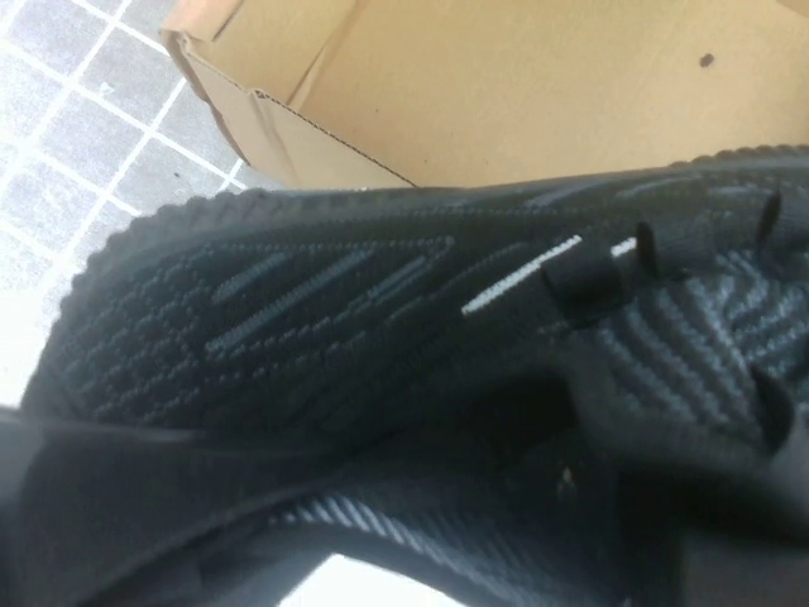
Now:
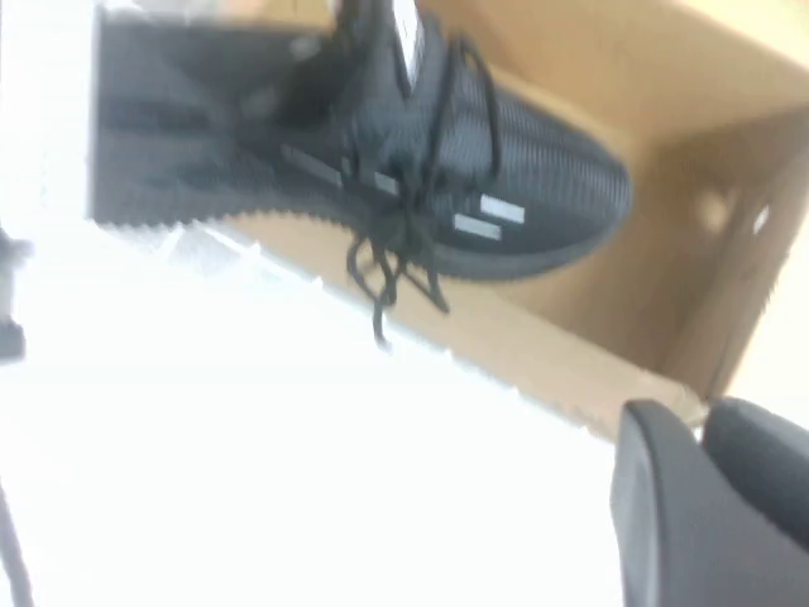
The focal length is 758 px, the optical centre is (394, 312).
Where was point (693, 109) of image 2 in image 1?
out of view
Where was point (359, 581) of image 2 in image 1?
out of view
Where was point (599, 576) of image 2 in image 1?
out of view
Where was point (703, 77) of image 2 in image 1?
out of view
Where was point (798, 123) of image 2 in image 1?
out of view
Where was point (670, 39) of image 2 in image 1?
out of view
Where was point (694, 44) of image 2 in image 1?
out of view
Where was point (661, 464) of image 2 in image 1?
on the gripper
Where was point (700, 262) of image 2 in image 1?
out of view
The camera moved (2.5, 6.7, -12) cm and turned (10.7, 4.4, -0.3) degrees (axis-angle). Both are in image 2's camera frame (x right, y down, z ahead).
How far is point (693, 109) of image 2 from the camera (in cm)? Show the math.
Match in image 1: out of view, so can't triangulate
Depth by eye ≈ 48.7 cm
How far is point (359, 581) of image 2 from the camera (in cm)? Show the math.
Match in image 1: out of view, so can't triangulate
Depth by eye ≈ 43.5 cm
